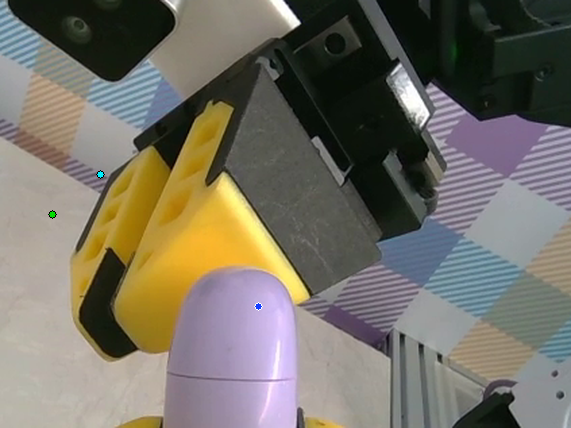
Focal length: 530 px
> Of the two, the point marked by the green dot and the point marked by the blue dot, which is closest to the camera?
the point marked by the blue dot
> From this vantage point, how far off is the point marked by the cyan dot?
approximately 29.9 in
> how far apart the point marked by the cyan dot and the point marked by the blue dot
approximately 28.9 in
